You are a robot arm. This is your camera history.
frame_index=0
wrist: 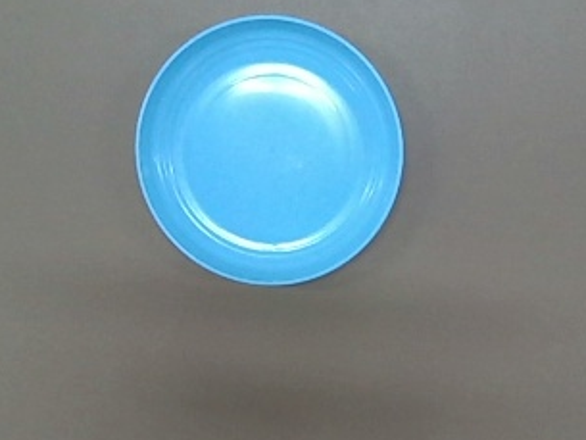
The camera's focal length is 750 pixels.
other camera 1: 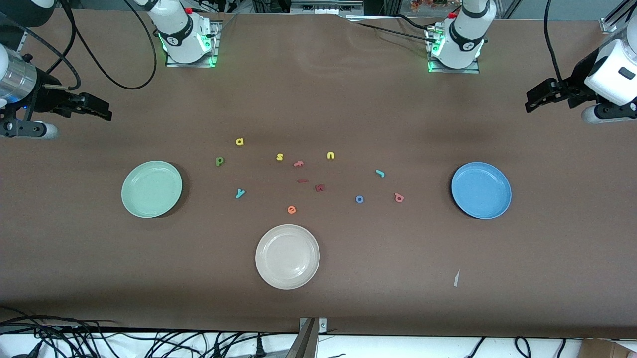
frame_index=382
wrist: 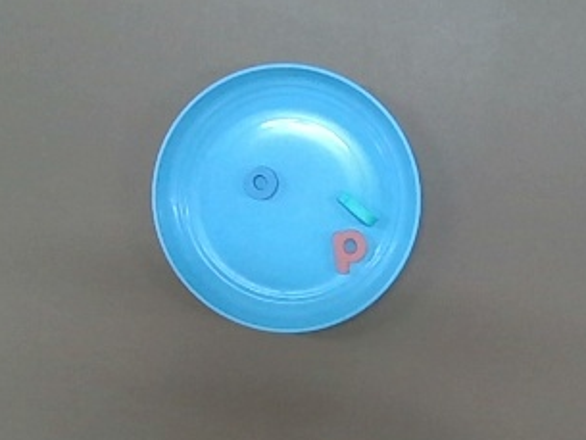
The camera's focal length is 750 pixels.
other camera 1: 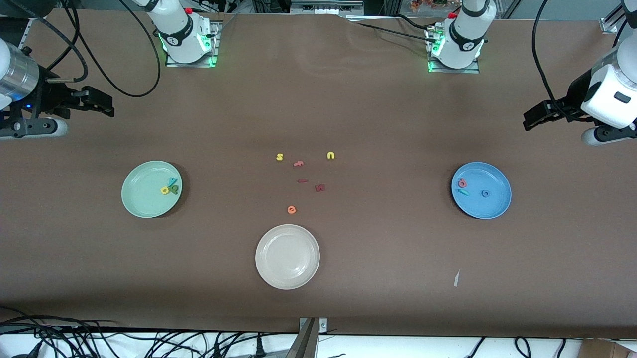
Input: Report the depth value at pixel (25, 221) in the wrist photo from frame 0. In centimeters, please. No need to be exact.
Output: about 60 centimetres
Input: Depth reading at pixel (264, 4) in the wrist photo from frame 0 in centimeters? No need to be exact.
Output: about 57 centimetres
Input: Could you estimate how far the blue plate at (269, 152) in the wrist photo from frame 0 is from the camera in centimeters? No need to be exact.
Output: about 58 centimetres
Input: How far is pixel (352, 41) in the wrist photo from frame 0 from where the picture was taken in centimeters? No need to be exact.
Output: about 57 centimetres
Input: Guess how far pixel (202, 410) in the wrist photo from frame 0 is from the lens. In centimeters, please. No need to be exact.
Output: about 61 centimetres
